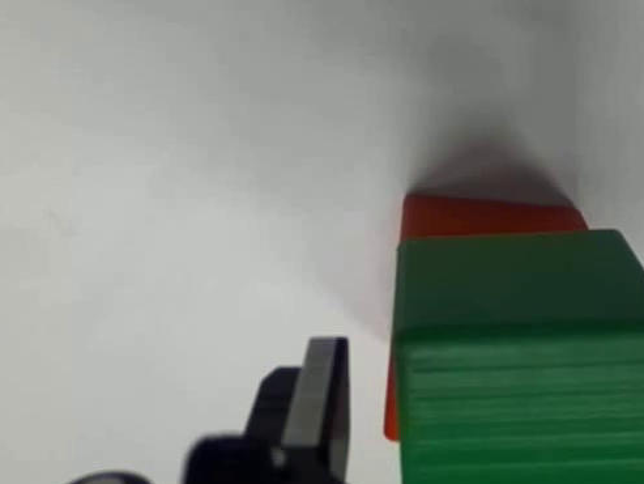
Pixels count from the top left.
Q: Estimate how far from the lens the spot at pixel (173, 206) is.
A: around 0.257m
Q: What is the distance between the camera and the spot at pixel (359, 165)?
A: around 0.248m
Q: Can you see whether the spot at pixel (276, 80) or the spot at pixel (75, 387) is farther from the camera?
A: the spot at pixel (75, 387)
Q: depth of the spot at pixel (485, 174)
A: around 0.245m
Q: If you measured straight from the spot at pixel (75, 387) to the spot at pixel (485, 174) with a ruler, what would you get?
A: around 0.140m
